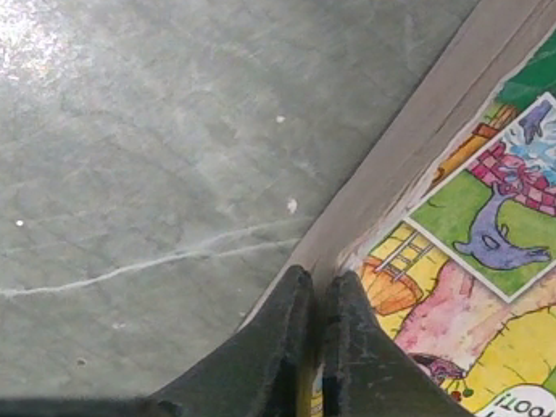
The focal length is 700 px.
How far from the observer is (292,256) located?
0.169 meters

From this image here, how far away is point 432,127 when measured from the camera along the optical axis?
140 mm

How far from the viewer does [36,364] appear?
183mm

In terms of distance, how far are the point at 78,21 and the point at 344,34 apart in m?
0.053

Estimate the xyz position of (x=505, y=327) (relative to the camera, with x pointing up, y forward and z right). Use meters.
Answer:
(-0.028, 0.158, 0.053)

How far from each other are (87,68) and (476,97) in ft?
0.258

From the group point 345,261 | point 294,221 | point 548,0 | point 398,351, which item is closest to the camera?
point 398,351

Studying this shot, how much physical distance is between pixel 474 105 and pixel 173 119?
0.064m

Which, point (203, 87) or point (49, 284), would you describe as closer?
point (203, 87)

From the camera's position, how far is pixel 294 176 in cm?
16.2

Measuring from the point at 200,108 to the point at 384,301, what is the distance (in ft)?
0.190

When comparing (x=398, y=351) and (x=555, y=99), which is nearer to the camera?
(x=398, y=351)

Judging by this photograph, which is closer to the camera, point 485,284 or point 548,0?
point 548,0

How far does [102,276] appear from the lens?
172mm

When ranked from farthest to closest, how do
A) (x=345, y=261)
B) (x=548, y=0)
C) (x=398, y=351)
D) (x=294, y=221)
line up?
(x=294, y=221)
(x=345, y=261)
(x=548, y=0)
(x=398, y=351)

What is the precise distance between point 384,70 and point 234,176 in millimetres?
41

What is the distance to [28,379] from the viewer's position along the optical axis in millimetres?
185

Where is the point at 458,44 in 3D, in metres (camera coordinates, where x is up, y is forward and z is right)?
(0.035, 0.145, 0.039)

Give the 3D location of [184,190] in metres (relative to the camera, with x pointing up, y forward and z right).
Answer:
(0.004, 0.162, -0.021)

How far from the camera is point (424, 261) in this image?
148 millimetres

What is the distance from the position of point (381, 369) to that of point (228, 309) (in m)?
0.094

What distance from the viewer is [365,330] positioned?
104 millimetres

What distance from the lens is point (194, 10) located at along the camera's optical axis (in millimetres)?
142
